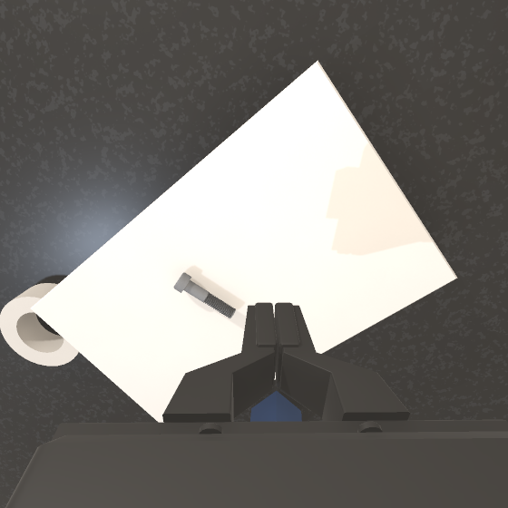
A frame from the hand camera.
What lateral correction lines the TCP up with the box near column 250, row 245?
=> 0.3 inches left
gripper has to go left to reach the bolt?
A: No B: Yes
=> B
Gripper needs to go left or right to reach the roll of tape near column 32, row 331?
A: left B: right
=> A
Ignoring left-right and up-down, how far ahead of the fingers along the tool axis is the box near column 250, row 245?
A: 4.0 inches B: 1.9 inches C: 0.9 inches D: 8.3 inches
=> B
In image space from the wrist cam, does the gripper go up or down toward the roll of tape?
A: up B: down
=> B
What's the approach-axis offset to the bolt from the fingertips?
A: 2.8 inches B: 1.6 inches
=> B
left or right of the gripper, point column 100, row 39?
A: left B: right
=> A
